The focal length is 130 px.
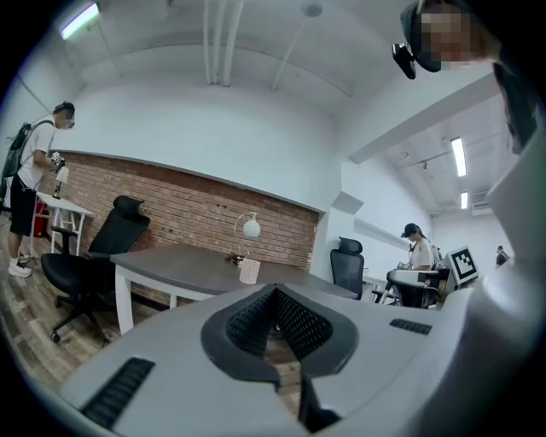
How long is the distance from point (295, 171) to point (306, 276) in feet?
3.573

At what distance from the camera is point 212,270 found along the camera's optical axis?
623mm

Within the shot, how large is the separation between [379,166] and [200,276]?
3209 mm

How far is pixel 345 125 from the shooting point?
4.945 feet

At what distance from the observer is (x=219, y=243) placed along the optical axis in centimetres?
116.8

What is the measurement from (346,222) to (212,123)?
1.939 metres

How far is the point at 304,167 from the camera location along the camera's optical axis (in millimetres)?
1436

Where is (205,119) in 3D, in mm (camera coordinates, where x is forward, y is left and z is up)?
(1137, 763, 1101)

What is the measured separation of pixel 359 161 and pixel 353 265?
1.294 metres

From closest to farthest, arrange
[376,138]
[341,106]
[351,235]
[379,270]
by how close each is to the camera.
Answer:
[376,138] → [351,235] → [341,106] → [379,270]

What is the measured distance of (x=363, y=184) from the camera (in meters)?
1.423

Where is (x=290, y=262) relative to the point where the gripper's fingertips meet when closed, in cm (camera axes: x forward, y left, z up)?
(126.3, -18.2, -43.9)

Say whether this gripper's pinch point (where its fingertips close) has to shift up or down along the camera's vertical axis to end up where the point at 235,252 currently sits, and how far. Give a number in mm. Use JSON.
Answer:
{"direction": "down", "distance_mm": 280}

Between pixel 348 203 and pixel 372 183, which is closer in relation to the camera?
pixel 348 203

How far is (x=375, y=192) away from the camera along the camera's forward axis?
1856 millimetres

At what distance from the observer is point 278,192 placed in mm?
1288

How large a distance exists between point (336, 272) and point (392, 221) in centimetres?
193.1

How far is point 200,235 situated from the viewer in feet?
3.671

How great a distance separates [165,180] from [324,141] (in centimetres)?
203.9

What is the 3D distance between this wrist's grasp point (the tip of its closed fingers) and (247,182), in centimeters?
119.1

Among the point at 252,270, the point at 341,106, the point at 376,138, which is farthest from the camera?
the point at 341,106

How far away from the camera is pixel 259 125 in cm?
133.6

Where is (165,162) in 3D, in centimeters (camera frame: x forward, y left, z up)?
(96.7, 104.0, 53.4)

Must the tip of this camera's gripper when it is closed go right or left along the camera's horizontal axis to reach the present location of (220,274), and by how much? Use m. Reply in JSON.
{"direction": "left", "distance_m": 0.277}

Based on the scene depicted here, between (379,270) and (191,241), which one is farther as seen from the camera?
(379,270)

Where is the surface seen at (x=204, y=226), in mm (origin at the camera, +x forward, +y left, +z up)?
(1144, 659, -82)

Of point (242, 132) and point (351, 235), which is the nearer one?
point (242, 132)
